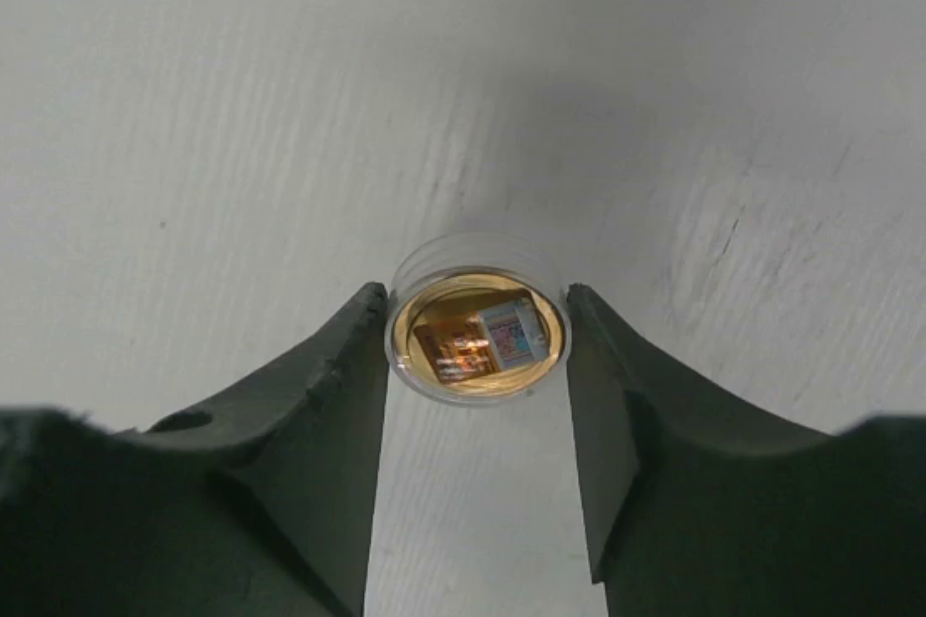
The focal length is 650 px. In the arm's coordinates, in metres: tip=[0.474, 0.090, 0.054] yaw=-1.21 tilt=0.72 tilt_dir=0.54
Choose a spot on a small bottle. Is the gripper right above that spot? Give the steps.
Small bottle: at (478, 323)
Going straight down, the gripper lands at: (480, 297)
Gap right in the image: about 0.003 m
Gap up in the image: about -0.001 m
Image right, in the arm's axes = (cos(yaw), sin(yaw)) = (cos(-1.21), sin(-1.21)) = (0.353, -0.936)
Image up, in the arm's axes = (-sin(yaw), cos(yaw)) = (0.936, 0.353)
Move = gap right * image right + gap up * image up = 0.003 * (0.353, -0.936) + (-0.001) * (0.936, 0.353) = (0.000, -0.003) m
Goal = tip + move = (0.474, 0.090) + (0.000, -0.003) = (0.474, 0.087) m
Distance to move = sqrt(0.000^2 + (-0.003)^2) = 0.003 m
Lined up (within 0.02 m)? 0.003 < 0.02, so yes
